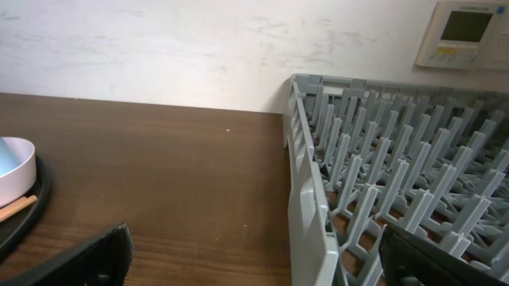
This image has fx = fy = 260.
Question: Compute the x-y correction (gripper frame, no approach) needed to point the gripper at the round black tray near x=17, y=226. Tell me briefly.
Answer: You'd move 26.9 cm to the left and 13.7 cm down.

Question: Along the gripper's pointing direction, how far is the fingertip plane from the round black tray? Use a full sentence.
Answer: In the pointing direction, the distance still to close between the jaws and the round black tray is 15.1 cm.

